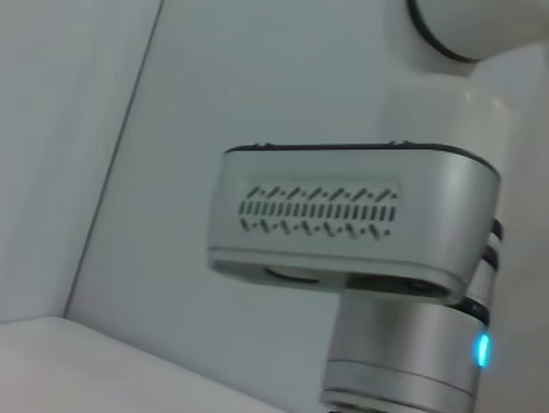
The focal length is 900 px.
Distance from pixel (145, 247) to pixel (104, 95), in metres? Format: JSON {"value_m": 0.171}
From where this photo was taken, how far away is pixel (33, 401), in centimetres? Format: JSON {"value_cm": 70.6}
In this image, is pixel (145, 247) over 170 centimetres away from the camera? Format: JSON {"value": false}
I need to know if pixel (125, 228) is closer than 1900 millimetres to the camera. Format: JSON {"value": true}
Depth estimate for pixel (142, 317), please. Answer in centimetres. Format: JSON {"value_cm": 96.7}
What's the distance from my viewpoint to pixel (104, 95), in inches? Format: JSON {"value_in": 36.2}
